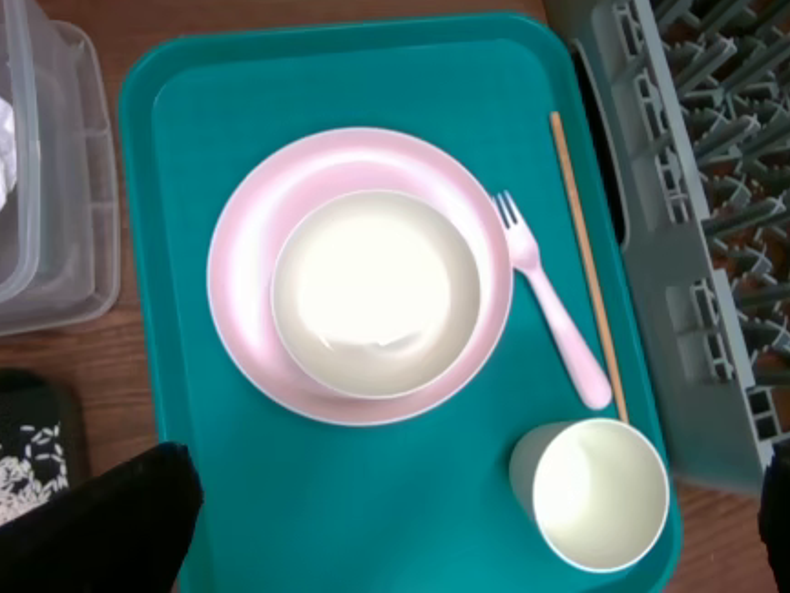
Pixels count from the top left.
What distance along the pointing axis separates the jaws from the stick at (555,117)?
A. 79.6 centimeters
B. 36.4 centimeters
B.
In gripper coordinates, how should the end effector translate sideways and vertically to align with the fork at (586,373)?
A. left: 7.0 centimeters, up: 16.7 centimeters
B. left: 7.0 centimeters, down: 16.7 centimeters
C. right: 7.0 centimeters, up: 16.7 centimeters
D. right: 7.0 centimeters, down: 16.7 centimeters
D.
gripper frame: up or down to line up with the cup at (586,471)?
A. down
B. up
A.
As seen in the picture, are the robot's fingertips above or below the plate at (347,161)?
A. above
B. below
B.
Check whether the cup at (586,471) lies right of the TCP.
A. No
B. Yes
B.
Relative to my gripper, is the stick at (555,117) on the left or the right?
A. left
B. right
B.
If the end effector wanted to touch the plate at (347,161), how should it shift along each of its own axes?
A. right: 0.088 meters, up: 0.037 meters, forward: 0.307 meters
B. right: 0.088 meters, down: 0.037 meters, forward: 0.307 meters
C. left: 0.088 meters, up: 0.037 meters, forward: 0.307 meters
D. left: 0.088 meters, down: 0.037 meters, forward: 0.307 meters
D.
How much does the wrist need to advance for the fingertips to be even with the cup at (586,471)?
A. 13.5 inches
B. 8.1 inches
B.
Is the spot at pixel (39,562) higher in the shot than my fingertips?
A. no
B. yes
A.
